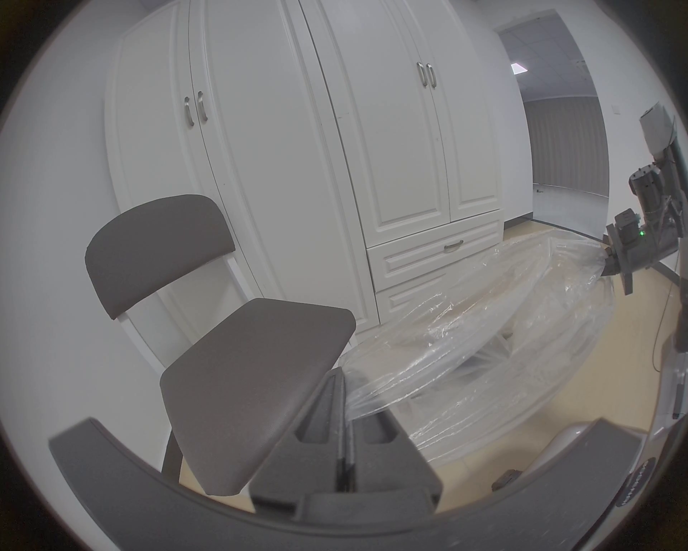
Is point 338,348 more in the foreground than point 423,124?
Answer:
yes
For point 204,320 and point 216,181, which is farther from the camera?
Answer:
point 204,320
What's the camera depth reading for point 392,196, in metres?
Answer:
0.599 m
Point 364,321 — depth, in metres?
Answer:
0.782 m
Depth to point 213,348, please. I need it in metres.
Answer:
0.352 m
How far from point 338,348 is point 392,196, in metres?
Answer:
0.525 m
